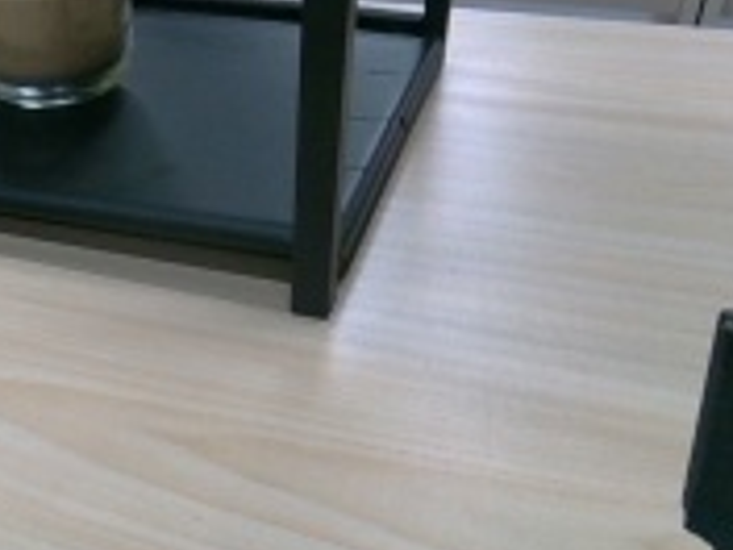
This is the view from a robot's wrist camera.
How far from the camera would you say point column 247, row 285 is? Roughly is fine. Reply in plain English. -> The depth is 24 centimeters.
How far from the camera would you say point column 593, row 256 is? Roughly is fine. Reply in plain English. -> The depth is 27 centimeters.
How far from the camera would you say point column 472, row 81 is? Roughly is fine. Reply in plain English. -> The depth is 39 centimeters.
How far from the camera would you say point column 472, row 443 is? Roughly is fine. Reply in plain English. -> The depth is 20 centimeters.
How far from the camera would you say point column 231, row 372 is? Roughly is fine. Reply in plain English. -> The depth is 21 centimeters.
How far from the camera would you say point column 10, row 364 is? Roughly is fine. Reply in plain English. -> The depth is 21 centimeters.
Distance between point column 472, row 81 and point column 472, row 443 please
Roughly is fine. Reply in plain English. -> The distance is about 22 centimeters.
Depth estimate for point column 614, row 231, please. Roughly is fine. Reply in plain English. -> 29 centimeters from the camera.
